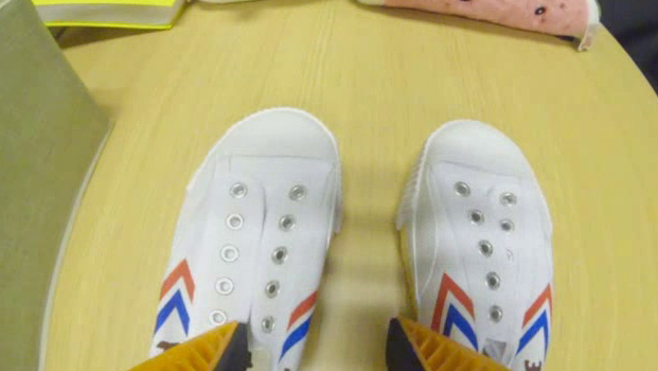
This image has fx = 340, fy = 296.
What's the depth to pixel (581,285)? Estimated at 0.173 m.
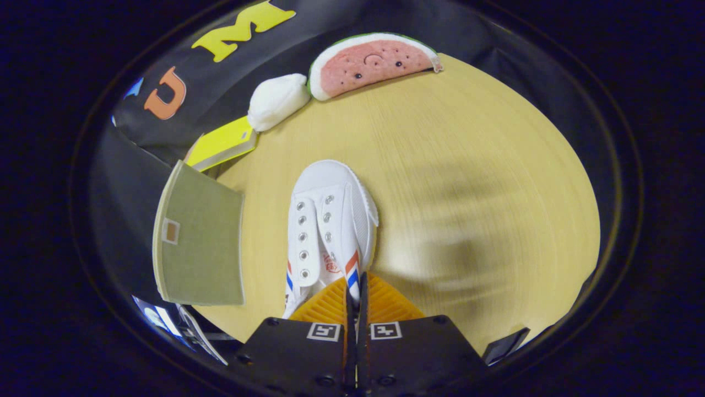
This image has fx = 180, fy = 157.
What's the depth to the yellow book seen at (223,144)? Estimated at 0.365 m.
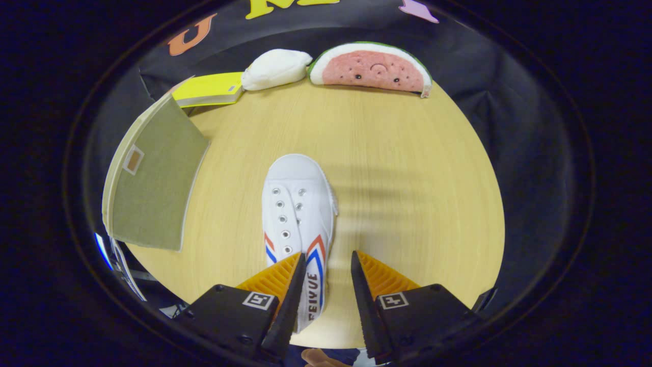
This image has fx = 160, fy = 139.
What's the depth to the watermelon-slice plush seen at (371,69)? Estimated at 0.253 m.
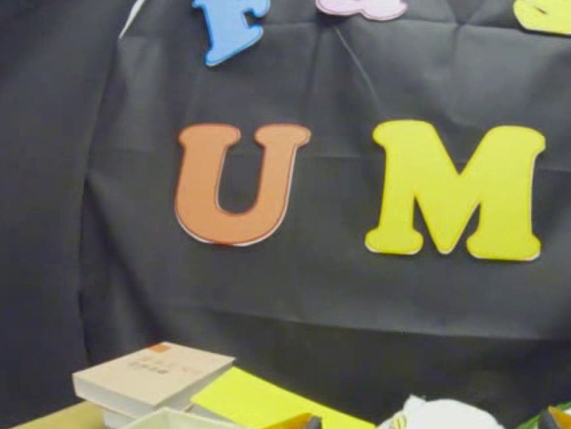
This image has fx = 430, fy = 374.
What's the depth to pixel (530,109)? Estimated at 0.796 m.
